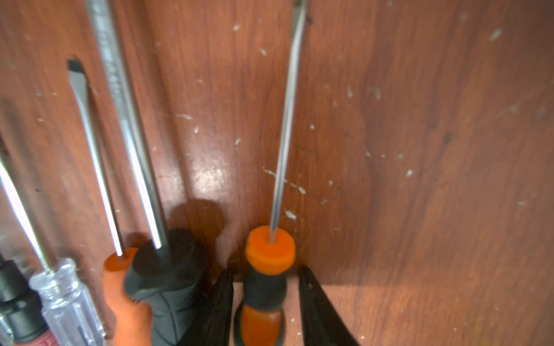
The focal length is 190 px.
<question>Depth of the orange-and-black screwdriver at [269, 248] from the viewer?</question>
<answer>Roughly 7.2 cm</answer>
<question>Depth of pixel [57, 127] from the viewer?</question>
<answer>Roughly 7.0 cm</answer>
<question>Depth of pixel [219, 314] from the viewer?</question>
<answer>Roughly 7.1 cm</answer>
<question>Depth of pixel [256, 118] from the viewer?</question>
<answer>Roughly 6.6 cm</answer>
<question>Depth of pixel [140, 97] from the viewer?</question>
<answer>Roughly 6.5 cm</answer>
<question>Depth of pixel [171, 127] from the viewer?</question>
<answer>Roughly 6.8 cm</answer>
<question>How much distance separates the camera from pixel [479, 136]?</question>
<answer>Roughly 6.6 cm</answer>
